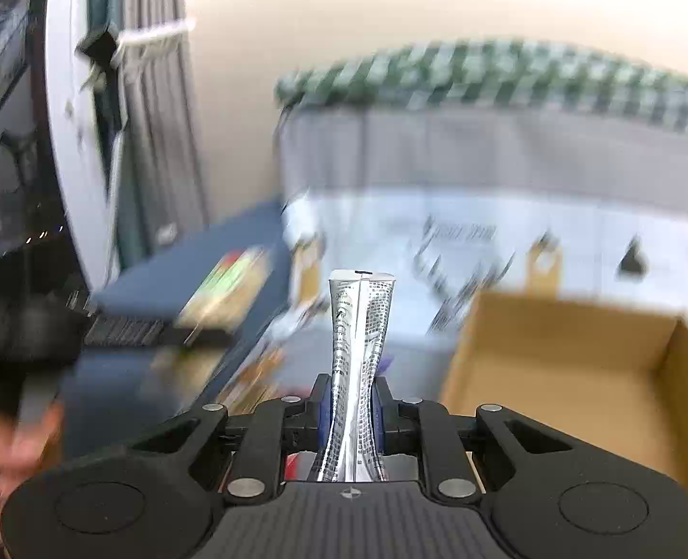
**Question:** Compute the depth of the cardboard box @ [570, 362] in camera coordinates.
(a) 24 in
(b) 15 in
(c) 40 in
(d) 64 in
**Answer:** b

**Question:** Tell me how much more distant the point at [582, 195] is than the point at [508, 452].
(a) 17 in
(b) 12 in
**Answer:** a

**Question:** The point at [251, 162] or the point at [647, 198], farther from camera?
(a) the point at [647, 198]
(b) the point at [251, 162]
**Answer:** b

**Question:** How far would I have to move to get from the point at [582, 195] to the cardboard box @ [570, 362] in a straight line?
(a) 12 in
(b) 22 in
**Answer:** a

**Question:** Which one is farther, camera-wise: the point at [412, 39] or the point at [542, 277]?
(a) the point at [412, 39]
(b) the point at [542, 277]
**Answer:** a

